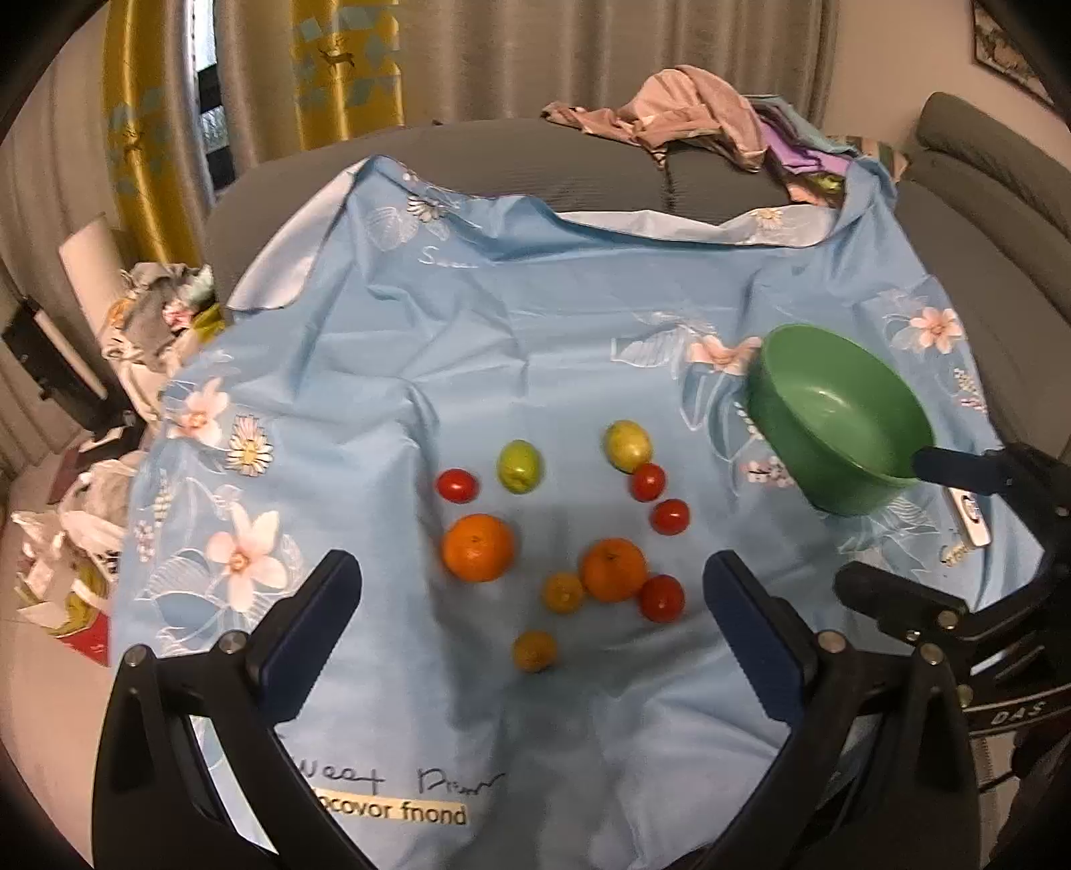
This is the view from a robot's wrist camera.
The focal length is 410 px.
**Question:** What would you say the width of the small yellow-orange fruit is? Roughly is fine. Spell it out.
**Answer:** Three centimetres

**Question:** I'd like the distance from the camera to the lone tomato at (458,485). Roughly is fine. Spell it out.
**Answer:** Twenty-nine centimetres

**Question:** Pick the farther one: the light blue floral cloth or the red tomato at (662,598).
**Answer:** The light blue floral cloth

**Question:** Compare the depth of the small yellow-orange fruit and the grey sofa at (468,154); which is closer to the camera?
**Answer:** The small yellow-orange fruit

